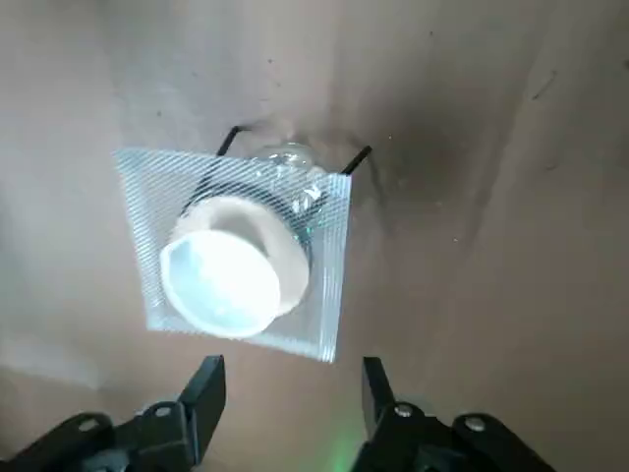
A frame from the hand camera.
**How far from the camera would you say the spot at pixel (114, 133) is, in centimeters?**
34.2 centimeters.

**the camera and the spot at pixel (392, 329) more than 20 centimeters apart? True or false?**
True.

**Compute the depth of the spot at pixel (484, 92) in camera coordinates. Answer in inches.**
10.5 inches.

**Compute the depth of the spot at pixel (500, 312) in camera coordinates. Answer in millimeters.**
351 millimeters.

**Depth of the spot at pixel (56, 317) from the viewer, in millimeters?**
487 millimeters.

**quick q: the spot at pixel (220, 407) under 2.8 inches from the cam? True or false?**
False.

